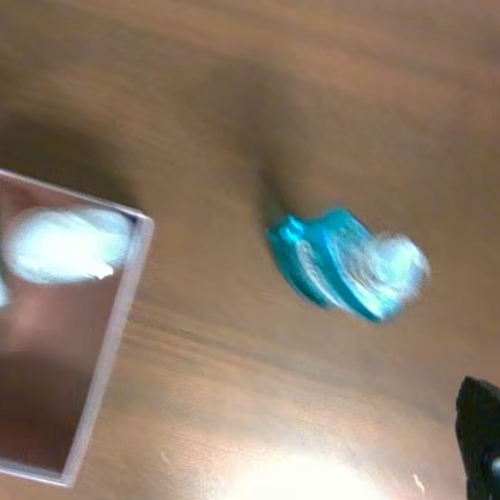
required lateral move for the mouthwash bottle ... Right.
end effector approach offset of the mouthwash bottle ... 0.158 meters.
